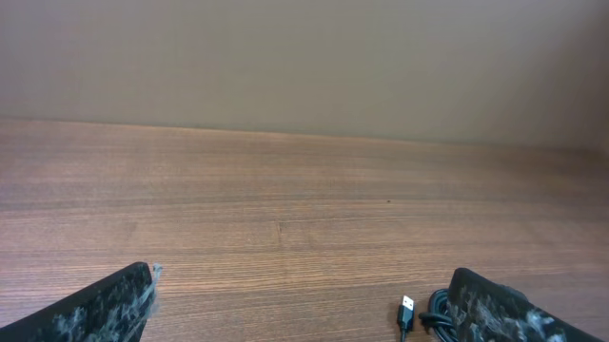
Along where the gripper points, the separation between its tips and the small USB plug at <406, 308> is 5.3 in.
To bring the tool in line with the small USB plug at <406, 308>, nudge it right.
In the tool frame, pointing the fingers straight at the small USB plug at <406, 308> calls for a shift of 3.8 in to the right and 6.7 in down.
